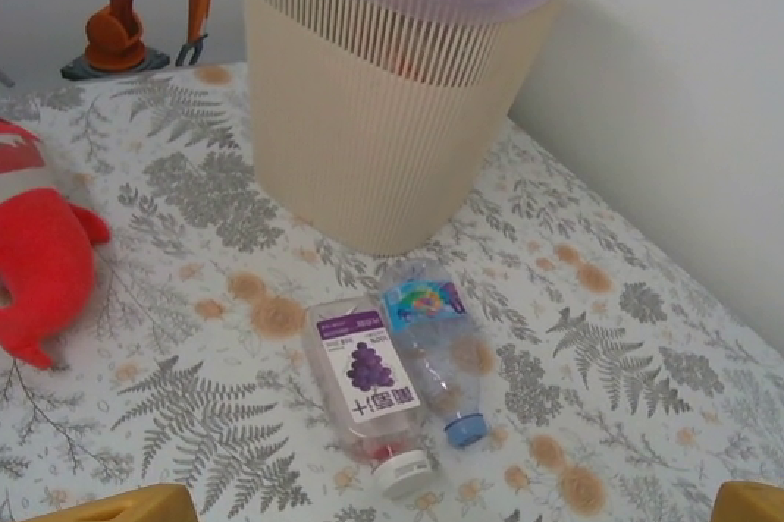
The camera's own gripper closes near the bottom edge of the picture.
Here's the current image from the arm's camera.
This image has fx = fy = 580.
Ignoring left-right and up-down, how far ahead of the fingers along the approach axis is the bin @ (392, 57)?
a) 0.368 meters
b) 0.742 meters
a)
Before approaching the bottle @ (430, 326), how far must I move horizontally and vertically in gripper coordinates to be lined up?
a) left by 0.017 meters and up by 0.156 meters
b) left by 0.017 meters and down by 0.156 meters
b)
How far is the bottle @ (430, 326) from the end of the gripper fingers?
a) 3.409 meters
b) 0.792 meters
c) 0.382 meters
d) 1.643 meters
c)
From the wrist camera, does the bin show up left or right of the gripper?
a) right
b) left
b)
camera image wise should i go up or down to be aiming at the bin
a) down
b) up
b)
